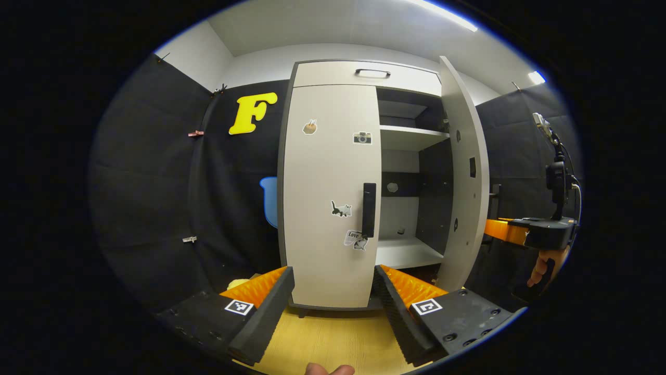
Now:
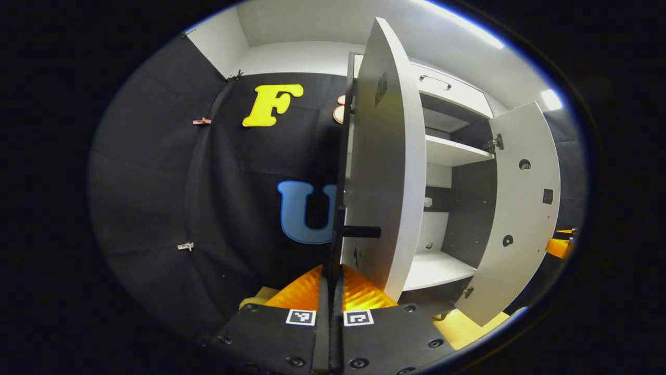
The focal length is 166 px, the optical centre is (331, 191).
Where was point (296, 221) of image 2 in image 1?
hidden
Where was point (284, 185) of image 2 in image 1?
[265, 180]
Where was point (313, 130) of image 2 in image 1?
hidden
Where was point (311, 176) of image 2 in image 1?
hidden
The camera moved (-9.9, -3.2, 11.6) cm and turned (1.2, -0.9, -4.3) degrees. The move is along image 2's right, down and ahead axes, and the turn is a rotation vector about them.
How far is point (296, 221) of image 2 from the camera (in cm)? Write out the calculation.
Same point in image 1: hidden, so can't triangulate
Estimated depth ≈ 51.2 cm
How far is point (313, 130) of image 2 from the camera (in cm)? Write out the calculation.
Same point in image 1: hidden, so can't triangulate
Estimated depth ≈ 50.9 cm
